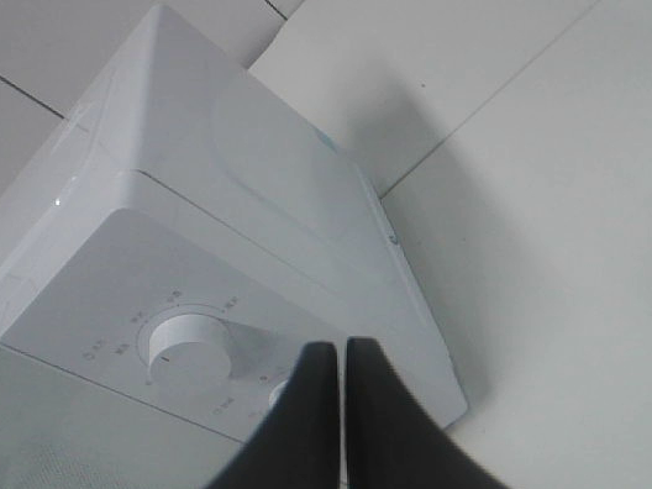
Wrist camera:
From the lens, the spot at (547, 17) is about 52.0 centimetres away.
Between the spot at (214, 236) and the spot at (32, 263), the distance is 9.2 centimetres.
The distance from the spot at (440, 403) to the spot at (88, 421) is 18.9 centimetres.
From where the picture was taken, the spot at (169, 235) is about 25.8 centimetres away.
